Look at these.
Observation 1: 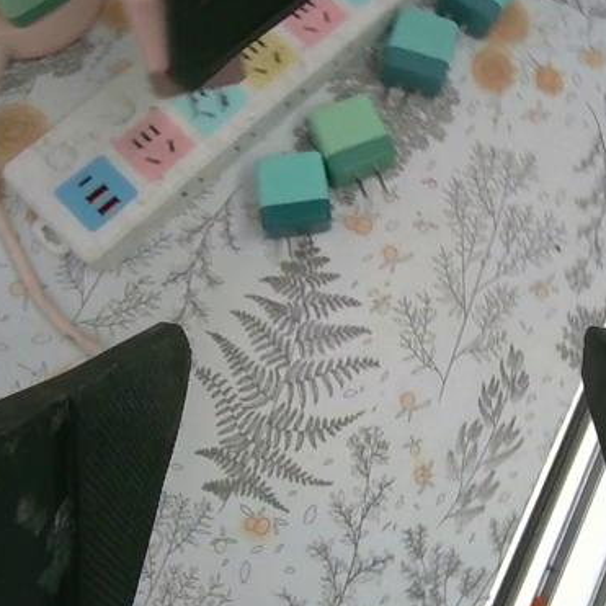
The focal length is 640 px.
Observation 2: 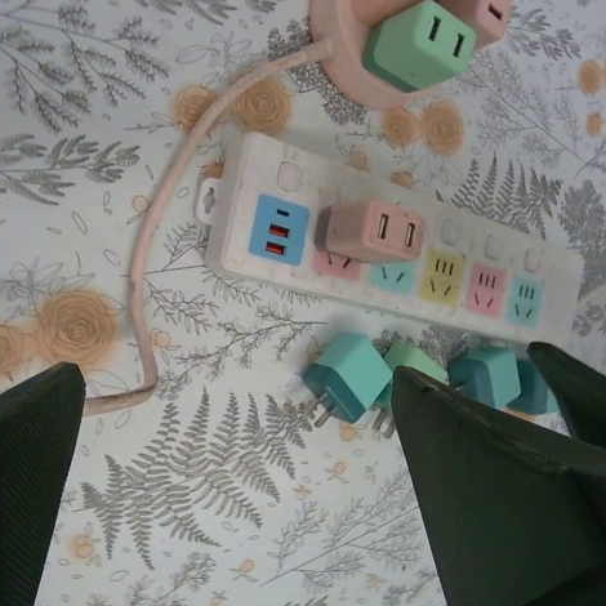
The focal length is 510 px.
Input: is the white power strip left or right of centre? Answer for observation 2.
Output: right
